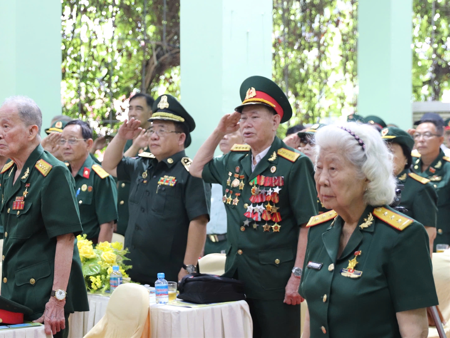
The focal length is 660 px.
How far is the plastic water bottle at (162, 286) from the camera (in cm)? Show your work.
Edges: (160, 272), (162, 303)
Physical size ≈ 19.8 cm
Size in pixels = √((162 - 160)² + (303 - 272)²) = 31 px
Distance = focal length × physical size / size in pixels = 660 × 19.8 / 31 = 421.5 cm
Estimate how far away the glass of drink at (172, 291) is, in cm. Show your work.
Edges: (171, 281), (171, 301)
Physical size ≈ 13.4 cm
Size in pixels = 301 - 281 = 20 px
Distance = focal length × physical size / size in pixels = 660 × 13.4 / 20 = 442.2 cm
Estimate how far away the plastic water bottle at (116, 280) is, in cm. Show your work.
Edges: (112, 266), (112, 291)
Physical size ≈ 18.0 cm
Size in pixels = 291 - 266 = 25 px
Distance = focal length × physical size / size in pixels = 660 × 18.0 / 25 = 475.2 cm
